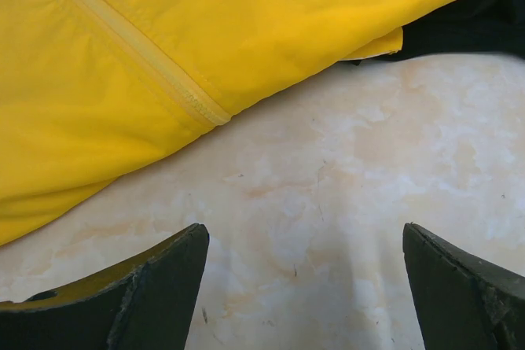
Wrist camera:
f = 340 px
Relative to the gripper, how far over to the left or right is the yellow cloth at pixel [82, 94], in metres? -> Left 0.137 metres
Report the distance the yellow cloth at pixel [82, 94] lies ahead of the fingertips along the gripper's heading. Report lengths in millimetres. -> 97 millimetres
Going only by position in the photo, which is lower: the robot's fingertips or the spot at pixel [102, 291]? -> The spot at pixel [102, 291]
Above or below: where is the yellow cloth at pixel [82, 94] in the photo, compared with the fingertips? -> Above
